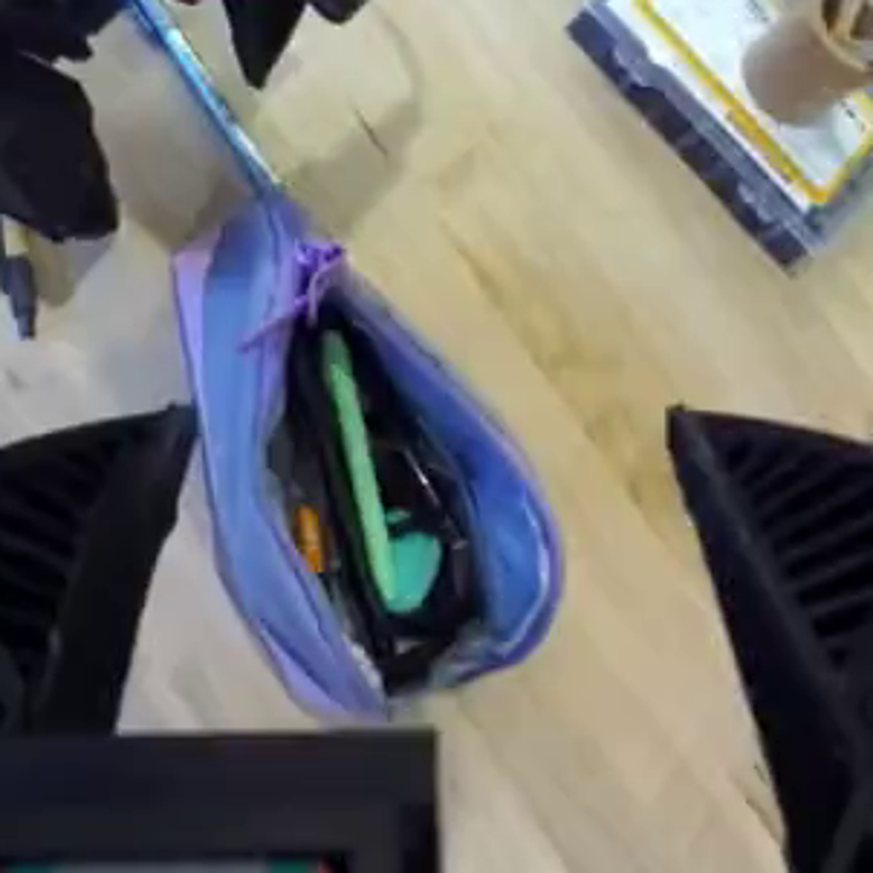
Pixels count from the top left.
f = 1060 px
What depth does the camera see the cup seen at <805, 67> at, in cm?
Approximately 56.7 cm
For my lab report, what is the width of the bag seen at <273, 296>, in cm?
Approximately 11.5 cm
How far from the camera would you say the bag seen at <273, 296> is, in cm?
Approximately 38.4 cm
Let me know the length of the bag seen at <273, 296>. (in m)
Approximately 0.214 m
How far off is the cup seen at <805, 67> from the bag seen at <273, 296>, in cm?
Approximately 34.2 cm
